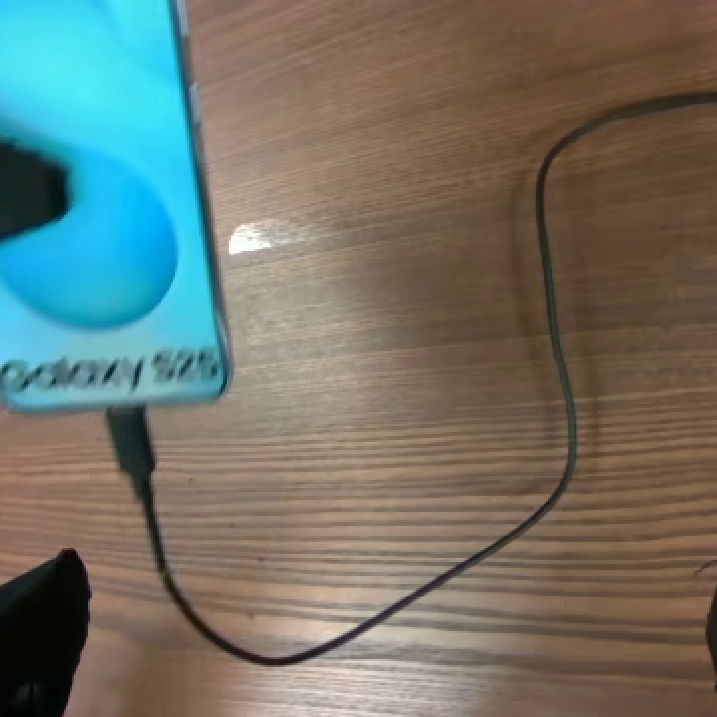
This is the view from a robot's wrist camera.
| the phone seen at [58, 72] L-R distance from jaws | 8.6 centimetres to the left |
| Cam view up-or-down from the gripper axis for the phone seen at [58, 72] | Up |
| remaining stroke from the gripper tips to the phone seen at [58, 72] | 10.4 centimetres |
